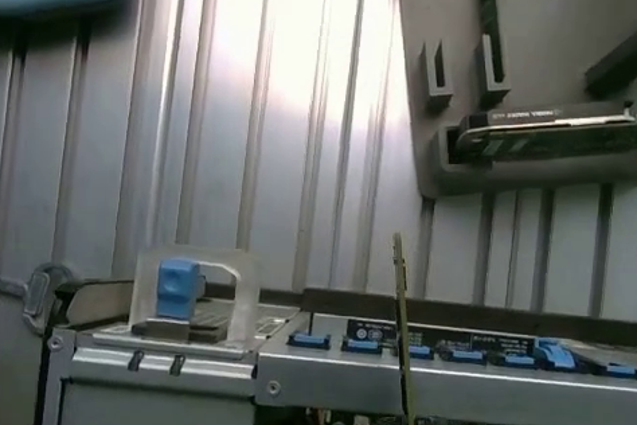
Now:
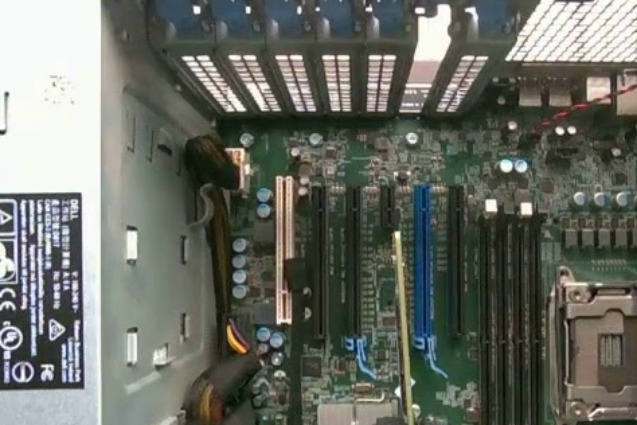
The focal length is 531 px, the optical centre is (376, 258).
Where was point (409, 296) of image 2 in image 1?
out of view
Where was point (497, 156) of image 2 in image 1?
hidden
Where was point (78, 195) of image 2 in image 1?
out of view
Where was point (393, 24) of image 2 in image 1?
hidden
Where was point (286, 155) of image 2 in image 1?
hidden
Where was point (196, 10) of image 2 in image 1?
hidden
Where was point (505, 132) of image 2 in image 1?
hidden
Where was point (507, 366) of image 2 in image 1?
out of view
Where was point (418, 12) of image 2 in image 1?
hidden
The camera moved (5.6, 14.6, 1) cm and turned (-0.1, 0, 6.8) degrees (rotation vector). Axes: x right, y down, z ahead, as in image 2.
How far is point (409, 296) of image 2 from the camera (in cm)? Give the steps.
Match in image 1: out of view, so can't triangulate
Estimated depth ~ 32.2 cm
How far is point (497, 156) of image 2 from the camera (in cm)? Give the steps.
Match in image 1: hidden, so can't triangulate
Estimated depth ~ 32.5 cm
